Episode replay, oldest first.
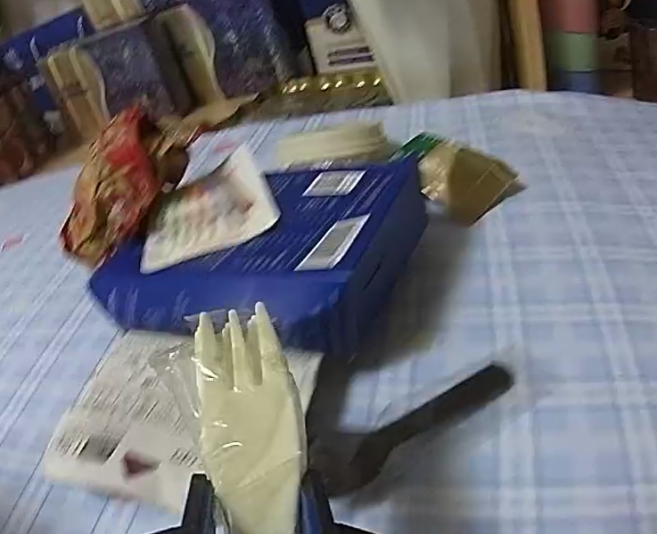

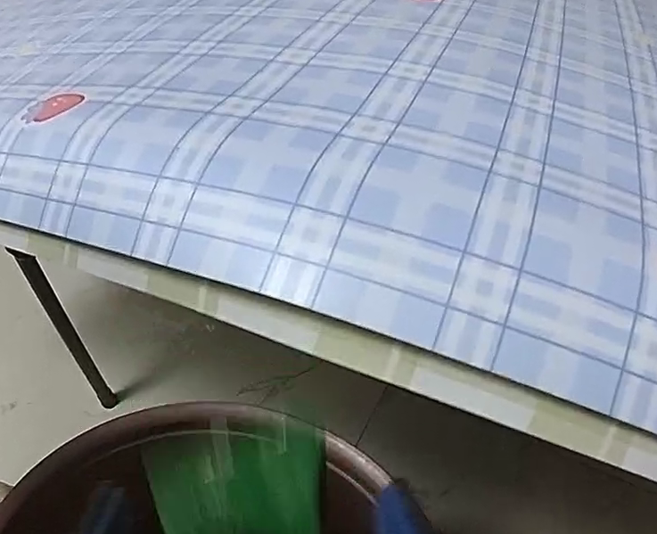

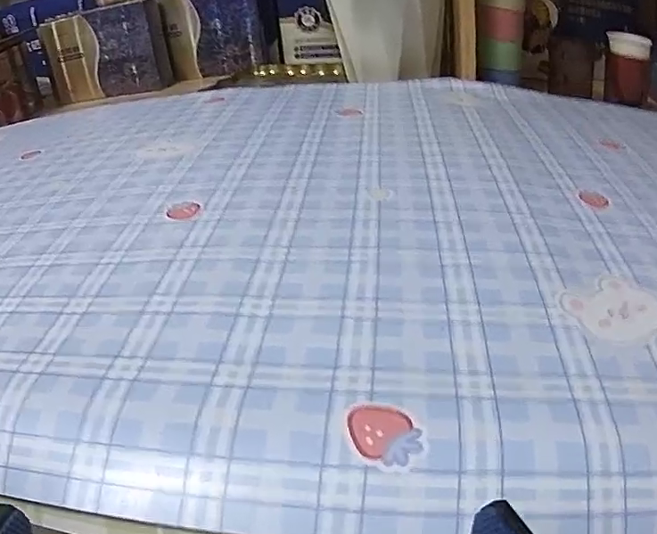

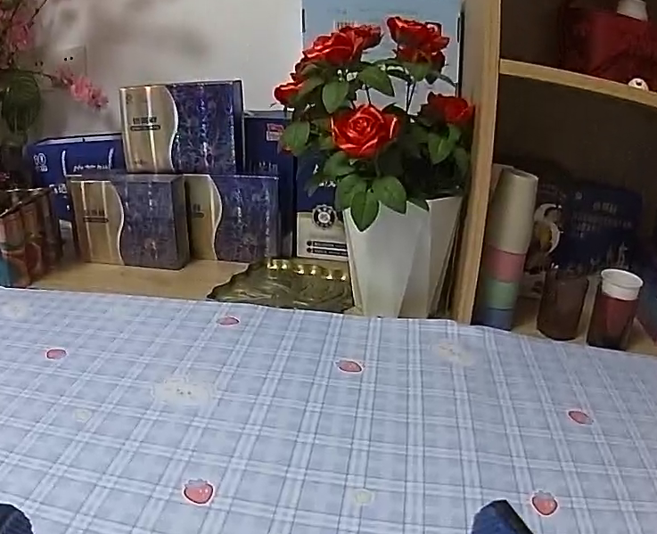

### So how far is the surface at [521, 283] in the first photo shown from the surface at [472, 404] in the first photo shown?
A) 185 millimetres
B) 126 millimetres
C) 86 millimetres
C

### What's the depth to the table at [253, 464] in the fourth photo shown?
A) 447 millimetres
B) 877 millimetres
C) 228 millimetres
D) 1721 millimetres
A

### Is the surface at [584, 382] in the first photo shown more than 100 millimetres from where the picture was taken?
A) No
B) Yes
B

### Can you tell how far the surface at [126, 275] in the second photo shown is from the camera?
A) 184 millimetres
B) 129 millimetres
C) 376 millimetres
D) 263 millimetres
A

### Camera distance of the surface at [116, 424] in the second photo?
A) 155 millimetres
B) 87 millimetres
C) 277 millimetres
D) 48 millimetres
C

